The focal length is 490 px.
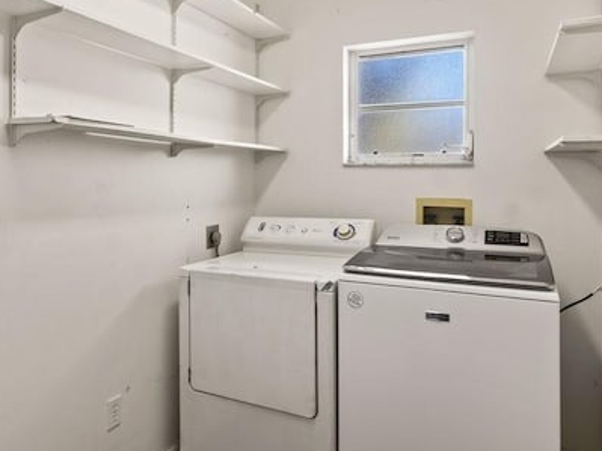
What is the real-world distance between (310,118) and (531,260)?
1.32m

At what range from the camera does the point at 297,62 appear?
2.74m

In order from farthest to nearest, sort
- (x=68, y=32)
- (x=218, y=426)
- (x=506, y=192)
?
(x=506, y=192) > (x=218, y=426) > (x=68, y=32)

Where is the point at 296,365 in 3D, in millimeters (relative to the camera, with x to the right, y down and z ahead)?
(-26, 531, 1905)

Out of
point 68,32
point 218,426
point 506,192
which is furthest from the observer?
point 506,192

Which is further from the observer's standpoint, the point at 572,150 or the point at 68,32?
the point at 572,150

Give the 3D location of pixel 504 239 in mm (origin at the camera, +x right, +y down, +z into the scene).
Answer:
(881, 52, 2268)

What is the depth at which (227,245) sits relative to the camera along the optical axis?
2.62 metres

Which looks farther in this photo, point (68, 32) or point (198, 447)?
point (198, 447)

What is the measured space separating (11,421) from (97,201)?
773 mm

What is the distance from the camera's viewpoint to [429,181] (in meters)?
2.56

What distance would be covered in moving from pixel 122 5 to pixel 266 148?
101 centimetres

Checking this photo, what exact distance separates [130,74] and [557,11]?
1.94 metres

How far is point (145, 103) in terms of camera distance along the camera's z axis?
1.98 m

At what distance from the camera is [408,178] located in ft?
8.50

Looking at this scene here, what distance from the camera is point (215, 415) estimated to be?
2.07 m

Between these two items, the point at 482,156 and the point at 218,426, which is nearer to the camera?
the point at 218,426

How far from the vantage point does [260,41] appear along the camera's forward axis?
9.18 feet

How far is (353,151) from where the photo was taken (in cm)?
274

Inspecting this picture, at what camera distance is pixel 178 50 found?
1800mm

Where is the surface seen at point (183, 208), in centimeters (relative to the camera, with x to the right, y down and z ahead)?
(-56, -8, 225)

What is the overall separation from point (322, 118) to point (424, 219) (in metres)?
0.77

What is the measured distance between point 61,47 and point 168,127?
0.63 meters
